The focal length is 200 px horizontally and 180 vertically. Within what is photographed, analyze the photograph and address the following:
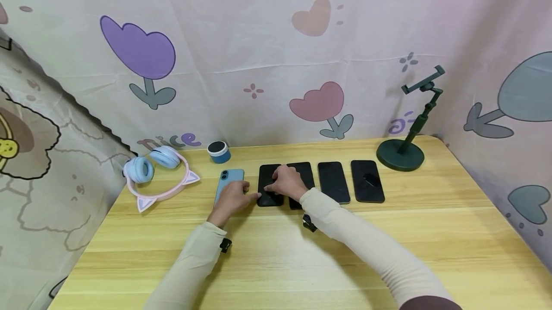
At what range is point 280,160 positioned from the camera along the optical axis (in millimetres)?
620

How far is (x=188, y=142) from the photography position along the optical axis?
0.671 m

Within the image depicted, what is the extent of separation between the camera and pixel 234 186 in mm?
475

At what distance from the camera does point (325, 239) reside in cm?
46.5

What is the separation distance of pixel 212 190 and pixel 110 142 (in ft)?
1.112

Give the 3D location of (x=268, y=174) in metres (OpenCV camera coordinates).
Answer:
(-0.038, 0.066, 0.594)

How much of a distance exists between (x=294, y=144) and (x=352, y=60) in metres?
0.320

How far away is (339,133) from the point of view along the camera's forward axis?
0.657 meters

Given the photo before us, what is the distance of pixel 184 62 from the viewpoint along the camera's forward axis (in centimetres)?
45.3

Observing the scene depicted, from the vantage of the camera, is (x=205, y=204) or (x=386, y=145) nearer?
(x=205, y=204)

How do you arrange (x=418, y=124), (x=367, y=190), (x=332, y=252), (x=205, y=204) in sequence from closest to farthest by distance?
1. (x=332, y=252)
2. (x=418, y=124)
3. (x=205, y=204)
4. (x=367, y=190)

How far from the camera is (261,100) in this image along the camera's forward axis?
549mm

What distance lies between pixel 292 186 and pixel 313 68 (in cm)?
31.7

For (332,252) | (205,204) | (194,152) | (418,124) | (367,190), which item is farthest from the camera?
(367,190)

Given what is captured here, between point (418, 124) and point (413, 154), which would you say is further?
point (413, 154)

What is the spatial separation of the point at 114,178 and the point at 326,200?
0.602 meters

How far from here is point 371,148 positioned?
63.7 cm

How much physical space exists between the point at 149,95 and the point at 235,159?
301 mm

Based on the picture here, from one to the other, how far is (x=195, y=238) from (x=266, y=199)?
0.217 metres

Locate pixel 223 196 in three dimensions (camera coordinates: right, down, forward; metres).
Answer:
(-0.134, 0.107, 0.458)

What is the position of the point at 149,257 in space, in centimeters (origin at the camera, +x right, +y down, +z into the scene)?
(-30.2, 26.4, 45.9)

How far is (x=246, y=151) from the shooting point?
0.678m

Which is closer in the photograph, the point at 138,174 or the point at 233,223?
the point at 233,223
